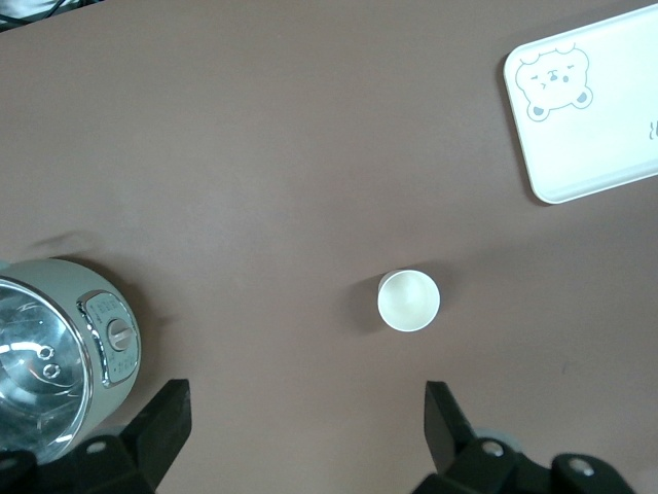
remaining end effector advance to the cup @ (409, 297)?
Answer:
34.8 cm
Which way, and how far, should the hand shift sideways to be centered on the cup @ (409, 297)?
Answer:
10.9 cm to the right
